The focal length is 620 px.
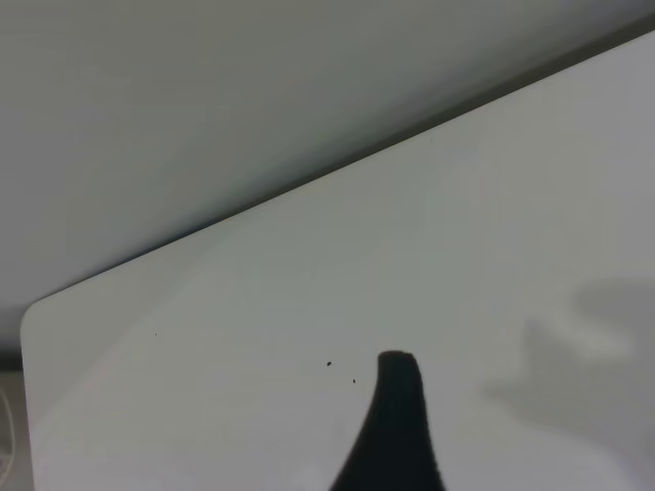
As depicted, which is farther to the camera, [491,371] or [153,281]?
[153,281]

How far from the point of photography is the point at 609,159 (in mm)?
432

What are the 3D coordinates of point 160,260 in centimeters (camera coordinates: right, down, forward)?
(-17.7, 0.8, 64.0)

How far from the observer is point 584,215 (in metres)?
0.429

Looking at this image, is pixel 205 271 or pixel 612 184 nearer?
pixel 612 184

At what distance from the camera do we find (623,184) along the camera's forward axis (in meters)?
0.423

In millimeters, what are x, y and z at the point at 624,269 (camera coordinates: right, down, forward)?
(191, 11, 416)

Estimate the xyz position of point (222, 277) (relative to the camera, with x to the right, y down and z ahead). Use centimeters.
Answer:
(-10.6, 2.4, 59.5)

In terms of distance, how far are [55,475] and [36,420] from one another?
64 millimetres

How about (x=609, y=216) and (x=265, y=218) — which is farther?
(x=265, y=218)

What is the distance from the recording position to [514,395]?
0.437m

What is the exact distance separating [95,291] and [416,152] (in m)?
0.381

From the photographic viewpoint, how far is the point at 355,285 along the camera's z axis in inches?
20.47

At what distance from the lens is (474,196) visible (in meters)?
0.474

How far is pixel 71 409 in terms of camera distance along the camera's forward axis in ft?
2.145

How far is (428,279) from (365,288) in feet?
0.182

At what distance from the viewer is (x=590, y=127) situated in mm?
444

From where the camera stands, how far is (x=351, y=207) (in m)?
0.537

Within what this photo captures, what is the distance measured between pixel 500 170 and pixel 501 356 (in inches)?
5.40

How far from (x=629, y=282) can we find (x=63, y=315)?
56.5cm

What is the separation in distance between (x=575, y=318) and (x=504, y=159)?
0.418 feet
